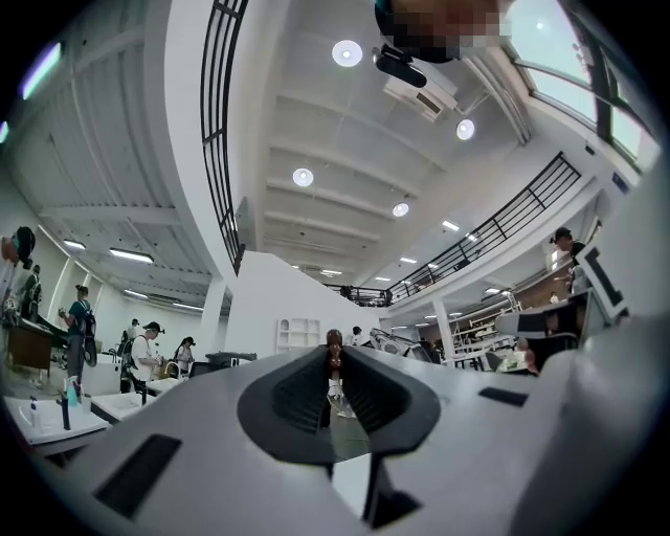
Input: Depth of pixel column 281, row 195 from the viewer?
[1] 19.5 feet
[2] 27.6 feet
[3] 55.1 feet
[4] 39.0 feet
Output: 1
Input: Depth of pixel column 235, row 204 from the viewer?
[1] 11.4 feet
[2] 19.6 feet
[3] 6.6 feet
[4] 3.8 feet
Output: 1
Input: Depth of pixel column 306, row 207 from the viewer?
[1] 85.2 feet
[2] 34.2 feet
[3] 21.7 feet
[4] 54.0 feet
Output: 3
